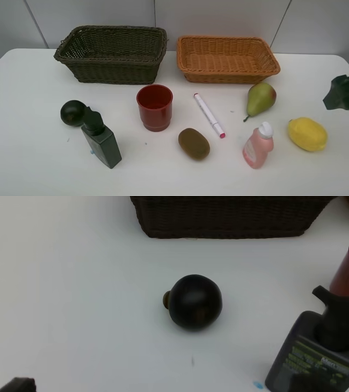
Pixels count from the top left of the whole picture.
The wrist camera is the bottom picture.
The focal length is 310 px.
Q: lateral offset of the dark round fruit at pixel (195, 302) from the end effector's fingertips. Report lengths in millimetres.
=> Right: 55 mm.
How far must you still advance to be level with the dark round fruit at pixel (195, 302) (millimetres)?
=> 252 mm.
